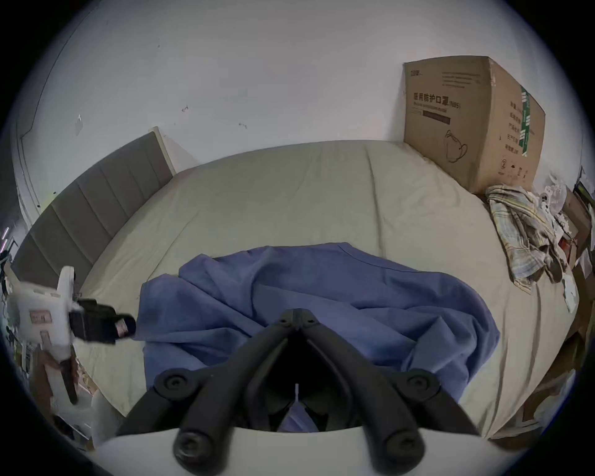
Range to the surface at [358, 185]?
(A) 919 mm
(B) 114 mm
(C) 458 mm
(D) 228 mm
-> C
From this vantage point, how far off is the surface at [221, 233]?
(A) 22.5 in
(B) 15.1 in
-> B
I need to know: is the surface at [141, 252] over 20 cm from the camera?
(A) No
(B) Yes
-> B
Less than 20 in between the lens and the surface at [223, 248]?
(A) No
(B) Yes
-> B
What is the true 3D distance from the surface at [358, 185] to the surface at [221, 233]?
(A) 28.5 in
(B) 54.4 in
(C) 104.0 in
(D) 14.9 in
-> D
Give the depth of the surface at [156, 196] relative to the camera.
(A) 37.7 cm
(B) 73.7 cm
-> B
